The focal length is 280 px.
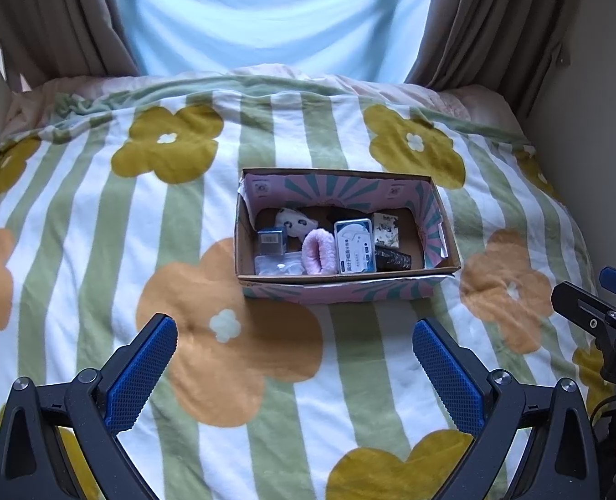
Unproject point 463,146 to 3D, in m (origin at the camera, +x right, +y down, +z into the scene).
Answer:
(0.428, -0.278, 0.648)

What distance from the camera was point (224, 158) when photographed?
1.753 ft

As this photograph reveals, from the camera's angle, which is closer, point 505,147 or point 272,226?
point 272,226

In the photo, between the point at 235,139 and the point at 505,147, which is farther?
the point at 505,147

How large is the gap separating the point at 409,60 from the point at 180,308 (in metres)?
1.045

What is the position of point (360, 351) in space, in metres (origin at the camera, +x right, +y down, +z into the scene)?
(0.082, 0.158, 0.413)

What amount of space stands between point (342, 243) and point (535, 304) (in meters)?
0.478

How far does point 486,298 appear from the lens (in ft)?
1.608

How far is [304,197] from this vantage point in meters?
0.488

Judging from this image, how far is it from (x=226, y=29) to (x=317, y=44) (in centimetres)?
34.6

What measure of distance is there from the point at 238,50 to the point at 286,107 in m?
0.490

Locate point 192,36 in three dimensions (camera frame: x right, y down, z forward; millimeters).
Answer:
(-426, -798, 760)

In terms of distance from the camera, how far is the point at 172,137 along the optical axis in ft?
1.824

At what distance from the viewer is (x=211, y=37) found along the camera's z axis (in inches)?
30.56

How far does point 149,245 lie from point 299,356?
0.314 m

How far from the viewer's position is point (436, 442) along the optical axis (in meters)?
0.331

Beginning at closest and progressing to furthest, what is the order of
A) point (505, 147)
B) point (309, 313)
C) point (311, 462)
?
point (311, 462), point (309, 313), point (505, 147)

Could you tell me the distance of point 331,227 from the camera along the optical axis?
0.501 metres

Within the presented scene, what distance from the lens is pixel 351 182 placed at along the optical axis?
0.462 metres

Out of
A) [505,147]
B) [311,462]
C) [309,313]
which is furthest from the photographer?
[505,147]

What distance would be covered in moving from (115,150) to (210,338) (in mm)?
493

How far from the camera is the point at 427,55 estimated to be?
72.0 centimetres

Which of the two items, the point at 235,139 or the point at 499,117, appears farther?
the point at 499,117
